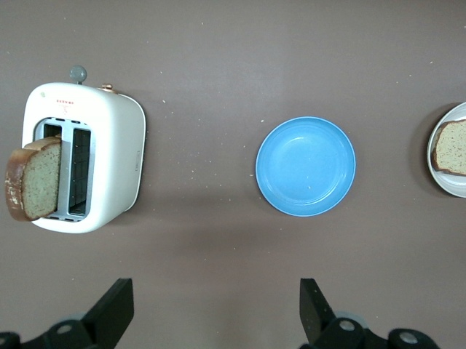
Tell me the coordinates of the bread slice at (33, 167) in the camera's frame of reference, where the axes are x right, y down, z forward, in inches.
[-10.0, -0.5, 13.8]
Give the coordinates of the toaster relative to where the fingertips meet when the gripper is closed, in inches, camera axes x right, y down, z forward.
[-7.2, -5.5, 9.2]
